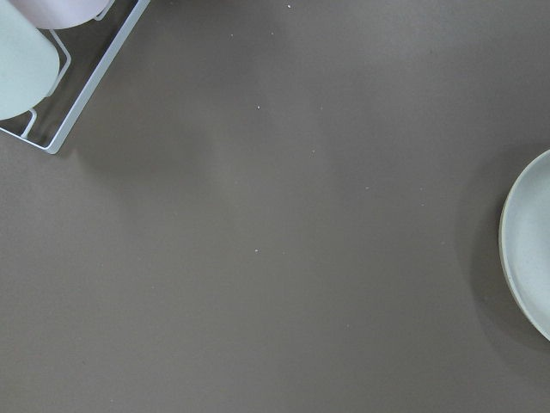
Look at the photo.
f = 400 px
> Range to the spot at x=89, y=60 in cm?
37.0
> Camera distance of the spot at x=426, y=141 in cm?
38.4
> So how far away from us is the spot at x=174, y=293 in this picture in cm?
34.4
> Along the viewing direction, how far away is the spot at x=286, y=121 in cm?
37.8
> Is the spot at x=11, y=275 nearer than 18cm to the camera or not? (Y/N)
N
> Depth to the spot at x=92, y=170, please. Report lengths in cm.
35.8
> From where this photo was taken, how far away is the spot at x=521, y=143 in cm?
39.0
